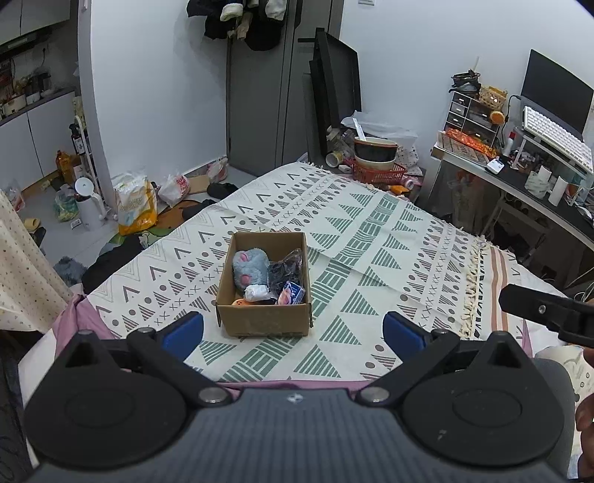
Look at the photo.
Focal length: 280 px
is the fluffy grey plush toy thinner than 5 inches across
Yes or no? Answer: Yes.
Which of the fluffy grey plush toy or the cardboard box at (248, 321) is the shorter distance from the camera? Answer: The cardboard box is closer to the camera.
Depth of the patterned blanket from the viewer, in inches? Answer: Maybe 25.7 inches.
